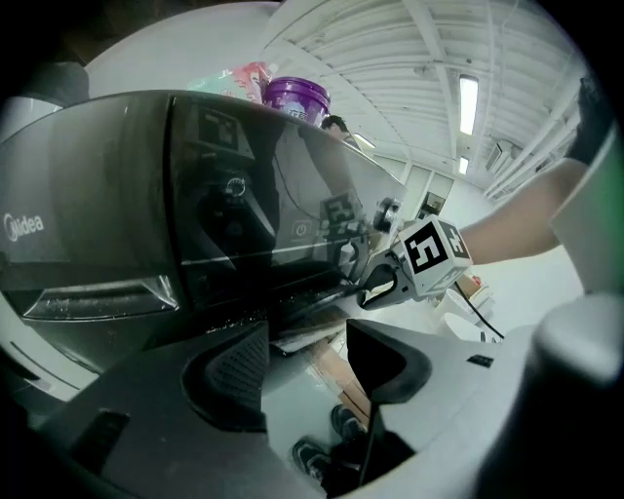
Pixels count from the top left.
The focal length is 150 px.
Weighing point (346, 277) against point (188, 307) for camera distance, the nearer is point (188, 307).
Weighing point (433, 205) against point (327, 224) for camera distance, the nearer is point (327, 224).
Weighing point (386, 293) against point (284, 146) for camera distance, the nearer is point (284, 146).
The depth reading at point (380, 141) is 3679 mm.
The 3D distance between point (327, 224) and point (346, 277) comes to 130 mm.
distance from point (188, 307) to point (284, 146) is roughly 126 mm
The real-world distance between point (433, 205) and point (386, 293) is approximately 5526 mm.
